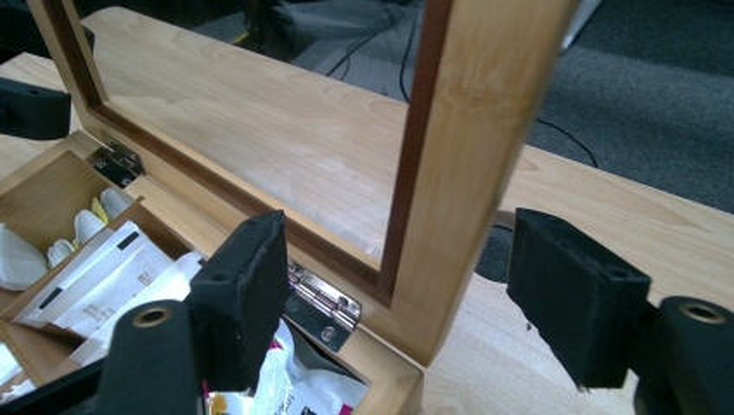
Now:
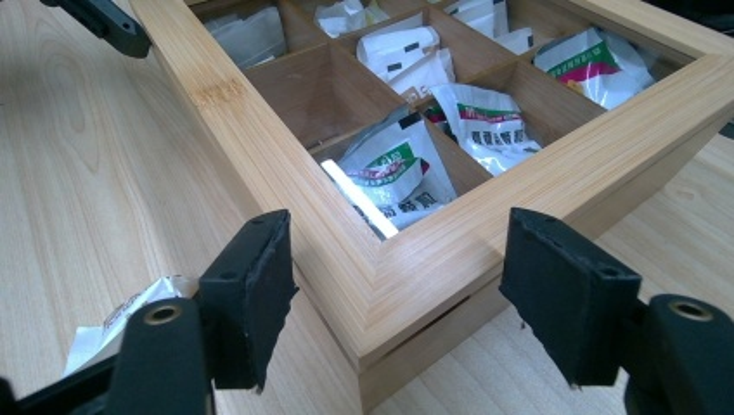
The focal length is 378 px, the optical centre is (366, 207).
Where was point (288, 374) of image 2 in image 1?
out of view
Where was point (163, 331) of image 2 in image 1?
on the gripper
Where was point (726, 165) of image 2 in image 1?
[491, 334]
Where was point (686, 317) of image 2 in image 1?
on the gripper
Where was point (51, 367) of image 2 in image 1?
out of view
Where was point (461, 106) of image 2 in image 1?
out of view
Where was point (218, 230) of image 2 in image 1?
out of view
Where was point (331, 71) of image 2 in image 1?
out of view
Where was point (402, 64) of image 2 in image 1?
out of view
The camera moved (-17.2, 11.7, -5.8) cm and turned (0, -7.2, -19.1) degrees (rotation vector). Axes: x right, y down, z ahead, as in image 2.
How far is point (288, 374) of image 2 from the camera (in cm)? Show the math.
In image 1: out of view, so can't triangulate
Depth: about 17.2 cm
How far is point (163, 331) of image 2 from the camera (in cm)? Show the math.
In image 1: it moves with the camera, so can't triangulate
Depth: about 5.9 cm
